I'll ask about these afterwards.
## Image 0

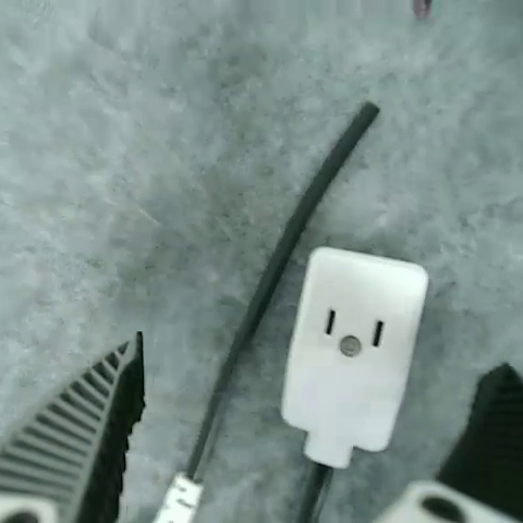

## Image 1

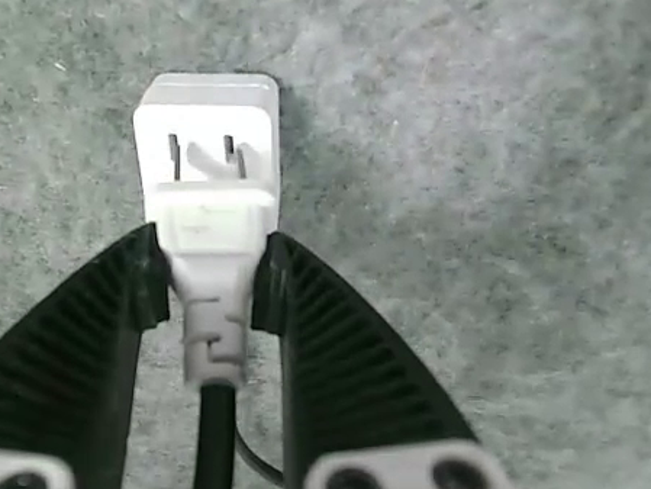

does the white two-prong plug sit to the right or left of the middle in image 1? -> Left.
